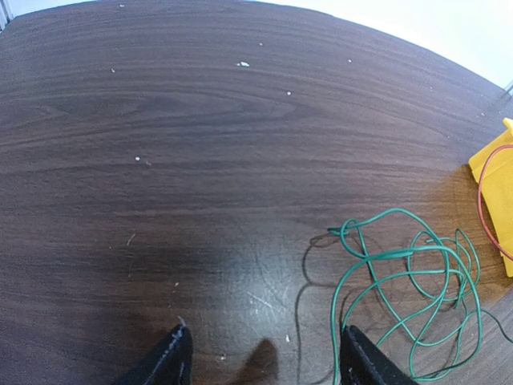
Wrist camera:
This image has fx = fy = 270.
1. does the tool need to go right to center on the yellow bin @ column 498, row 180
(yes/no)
yes
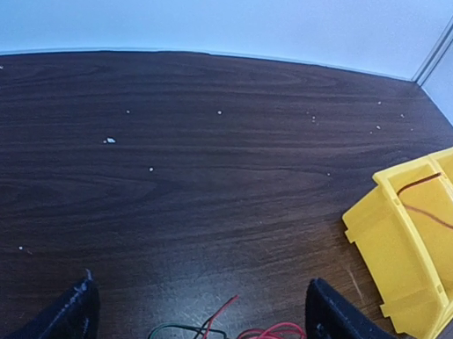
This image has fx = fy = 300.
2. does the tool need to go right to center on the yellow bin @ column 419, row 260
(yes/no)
yes
